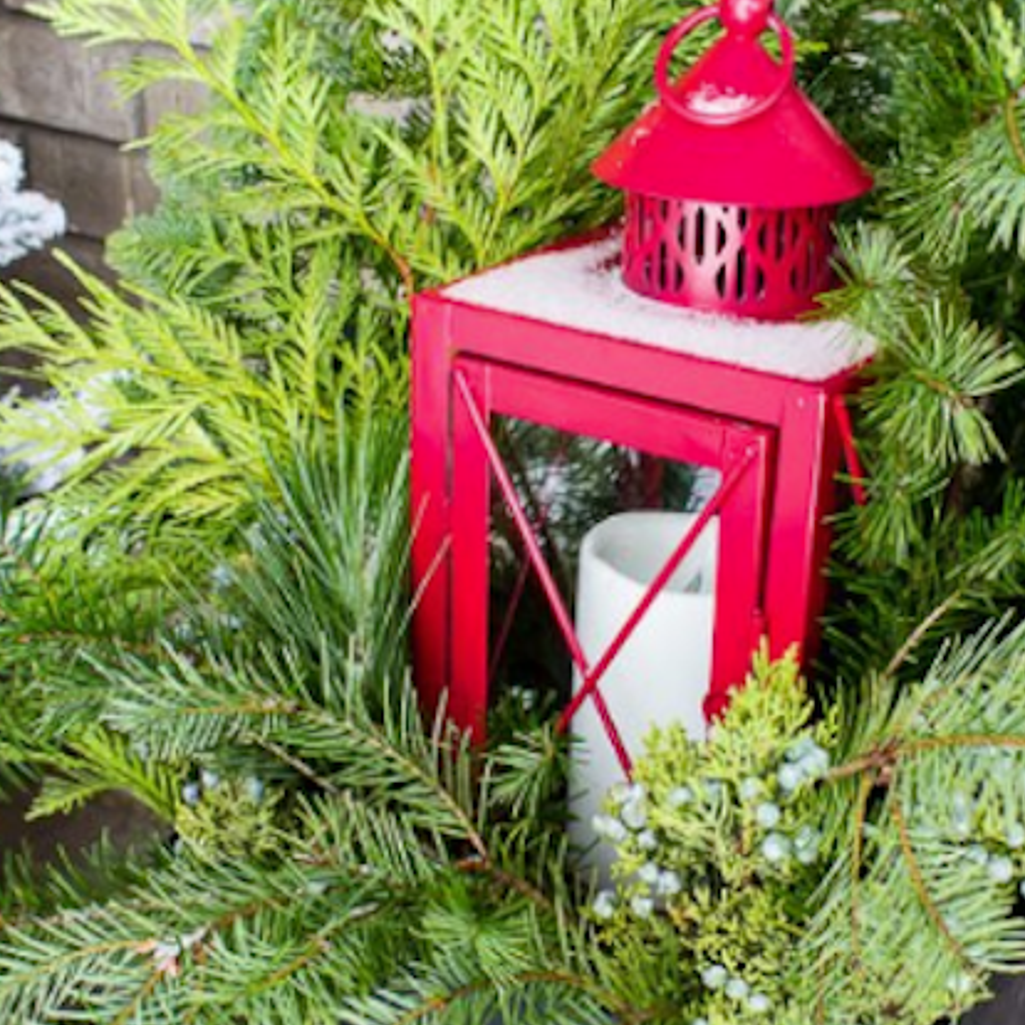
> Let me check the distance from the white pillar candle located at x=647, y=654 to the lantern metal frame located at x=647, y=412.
approx. 0.13 m
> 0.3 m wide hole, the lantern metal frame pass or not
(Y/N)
Y
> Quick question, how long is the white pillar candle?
approx. 0.16 m
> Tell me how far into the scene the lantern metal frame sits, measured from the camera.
approx. 1.21 m
